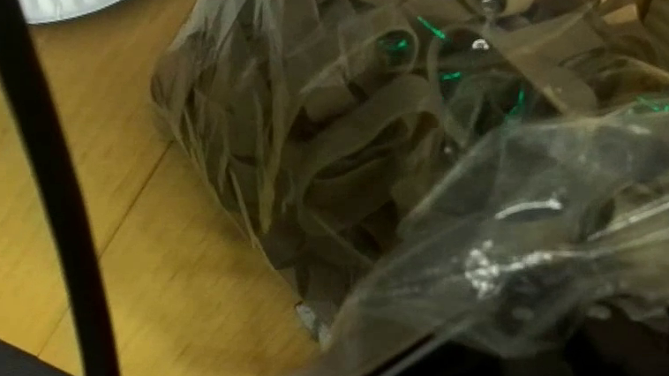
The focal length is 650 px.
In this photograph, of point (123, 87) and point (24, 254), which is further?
point (24, 254)

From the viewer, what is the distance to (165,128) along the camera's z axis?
1.038ft

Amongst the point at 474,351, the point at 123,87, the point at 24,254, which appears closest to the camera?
the point at 474,351

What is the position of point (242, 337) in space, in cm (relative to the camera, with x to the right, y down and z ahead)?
(-5.2, 8.5, 37.4)

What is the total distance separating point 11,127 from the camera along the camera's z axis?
0.327 meters

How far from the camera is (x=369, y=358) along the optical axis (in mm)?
109

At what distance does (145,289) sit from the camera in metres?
0.365

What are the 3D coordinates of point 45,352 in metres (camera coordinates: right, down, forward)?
(-0.165, 0.096, 0.394)

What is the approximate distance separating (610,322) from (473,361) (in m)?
0.027

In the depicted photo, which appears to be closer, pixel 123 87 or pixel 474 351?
pixel 474 351

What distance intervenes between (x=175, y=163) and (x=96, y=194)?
4.6cm

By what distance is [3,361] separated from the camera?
0.397 metres

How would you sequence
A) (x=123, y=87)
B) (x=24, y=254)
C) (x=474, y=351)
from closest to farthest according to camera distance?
(x=474, y=351) < (x=123, y=87) < (x=24, y=254)

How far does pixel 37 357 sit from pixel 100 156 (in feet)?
0.480

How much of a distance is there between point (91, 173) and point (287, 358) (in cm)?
14.6

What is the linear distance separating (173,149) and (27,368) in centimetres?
17.7

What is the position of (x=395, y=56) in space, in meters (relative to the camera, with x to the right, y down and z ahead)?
(0.015, -0.033, 0.162)

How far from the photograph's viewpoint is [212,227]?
13.40 inches

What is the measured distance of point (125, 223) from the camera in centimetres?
34.6

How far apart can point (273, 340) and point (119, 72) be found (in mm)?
164

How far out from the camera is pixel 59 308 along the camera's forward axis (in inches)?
14.90

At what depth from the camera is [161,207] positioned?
1.111 feet
